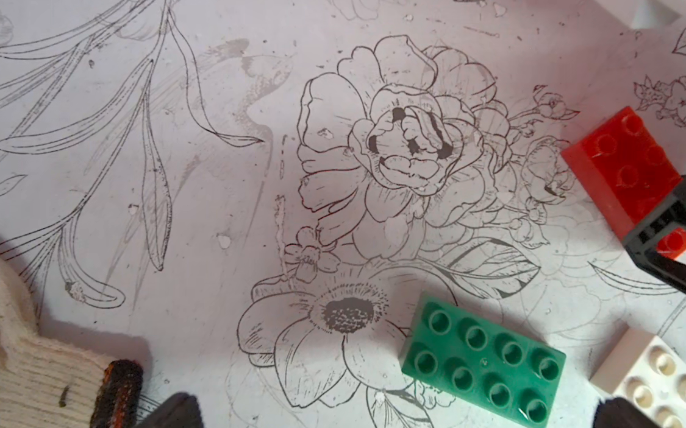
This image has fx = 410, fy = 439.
Pixel (549, 174) appears at a camera distance of 19.1 cm.
The distance between the camera and pixel (577, 90) comes out to 19.3 cm.
The estimated depth of pixel (546, 145) from the camera is 19.3 cm.
The distance between the lens and pixel (377, 207) is 19.8 cm.
The straight-line distance between pixel (377, 207) and pixel (241, 196) is 6.4 cm.
